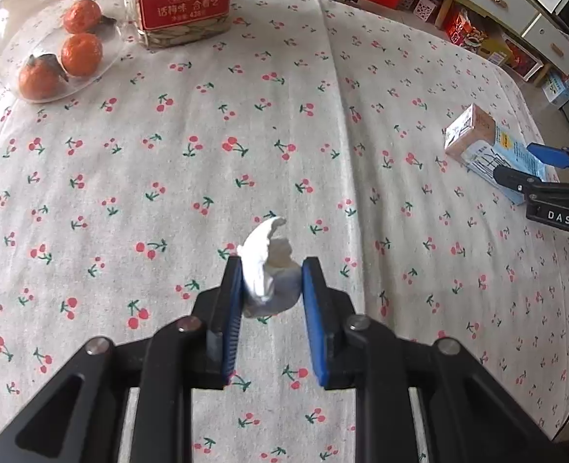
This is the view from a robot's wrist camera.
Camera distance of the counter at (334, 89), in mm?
Around 231 mm.

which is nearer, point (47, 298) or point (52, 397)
Point (52, 397).

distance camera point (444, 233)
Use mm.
Around 223 mm.

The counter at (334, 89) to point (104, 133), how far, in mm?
Around 187 mm.

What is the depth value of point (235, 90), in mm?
Around 213 mm.

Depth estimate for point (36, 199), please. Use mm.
Around 154 mm.

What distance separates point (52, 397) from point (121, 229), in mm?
Around 136 mm.

